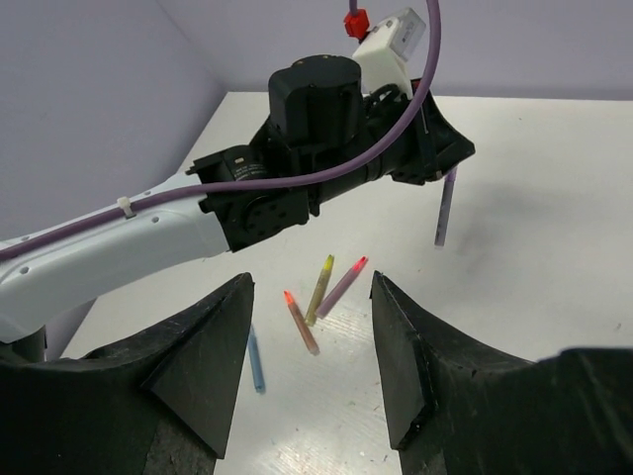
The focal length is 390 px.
Quick one: depth of the loose pens (inches)? Don't use digits.
twenty-two inches
